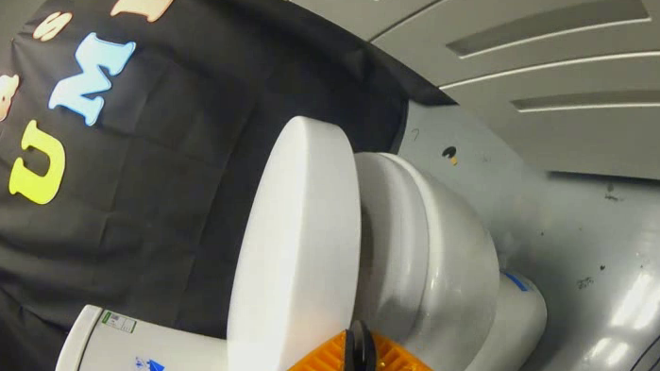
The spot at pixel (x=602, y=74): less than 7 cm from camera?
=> No.
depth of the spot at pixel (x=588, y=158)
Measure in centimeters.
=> 30.7 cm.
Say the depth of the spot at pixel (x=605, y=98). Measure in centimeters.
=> 18.9 cm.
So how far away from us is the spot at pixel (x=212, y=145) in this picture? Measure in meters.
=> 0.981 m.
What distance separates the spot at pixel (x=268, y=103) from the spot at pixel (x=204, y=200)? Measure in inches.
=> 17.1 in.
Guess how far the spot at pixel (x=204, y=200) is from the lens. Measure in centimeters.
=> 98.3 cm.
